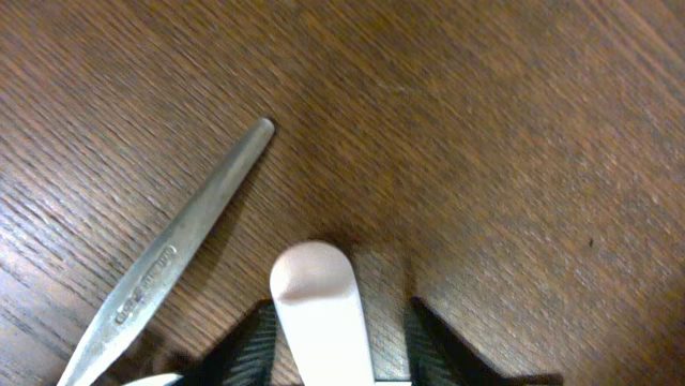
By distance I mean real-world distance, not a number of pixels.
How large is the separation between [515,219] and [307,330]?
64mm

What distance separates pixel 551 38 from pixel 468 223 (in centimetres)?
5.1

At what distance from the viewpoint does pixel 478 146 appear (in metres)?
0.091

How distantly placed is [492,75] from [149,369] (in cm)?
12.6

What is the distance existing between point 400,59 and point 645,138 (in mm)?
68

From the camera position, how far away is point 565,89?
3.49 inches

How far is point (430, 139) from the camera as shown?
0.297 feet

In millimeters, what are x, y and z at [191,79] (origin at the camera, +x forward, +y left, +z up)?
(89, 39, 29)

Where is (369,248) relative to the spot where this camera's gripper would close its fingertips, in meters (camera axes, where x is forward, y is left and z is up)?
(0.000, -0.008, 0.019)

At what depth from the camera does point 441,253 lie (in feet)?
0.313

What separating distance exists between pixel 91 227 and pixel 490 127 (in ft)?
0.364

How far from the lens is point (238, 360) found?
2.46 inches

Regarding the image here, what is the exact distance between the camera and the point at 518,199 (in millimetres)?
93

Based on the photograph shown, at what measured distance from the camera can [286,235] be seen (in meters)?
0.095

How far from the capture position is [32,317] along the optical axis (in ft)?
0.325

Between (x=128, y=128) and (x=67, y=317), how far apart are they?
0.191ft

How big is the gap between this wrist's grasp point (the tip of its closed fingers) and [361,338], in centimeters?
0.9

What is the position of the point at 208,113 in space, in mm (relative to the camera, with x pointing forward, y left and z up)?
(90, 35, 21)

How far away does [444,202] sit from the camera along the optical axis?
9.3cm

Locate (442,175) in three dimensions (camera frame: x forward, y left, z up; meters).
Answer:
(0.092, -0.026, 0.005)

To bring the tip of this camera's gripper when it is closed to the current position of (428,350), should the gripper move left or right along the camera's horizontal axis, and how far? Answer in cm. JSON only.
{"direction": "right", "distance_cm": 1.8}
